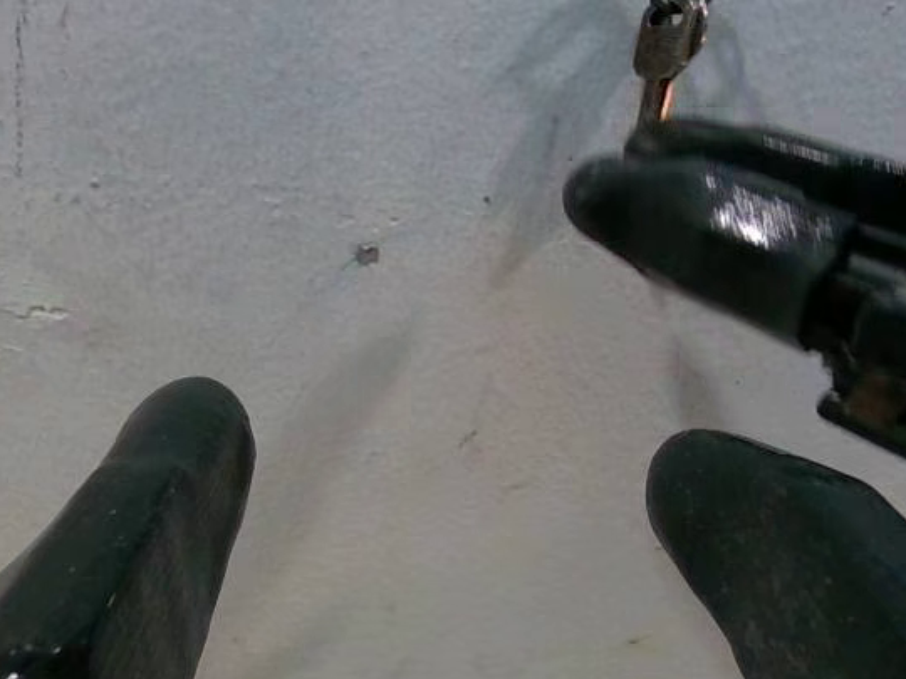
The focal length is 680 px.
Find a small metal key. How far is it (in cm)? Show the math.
Position in the image: (658, 49)
Edges: (634, 55), (685, 65)
Apparent size = sqrt((685 - 634)**2 + (65 - 55)**2) = 52 px
Physical size ~ 1.6 cm
Depth = focal length * physical size / apparent size = 680 * 1.6 / 52 = 20.9 cm
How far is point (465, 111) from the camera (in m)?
0.21
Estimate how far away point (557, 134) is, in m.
0.21
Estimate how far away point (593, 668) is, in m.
0.34
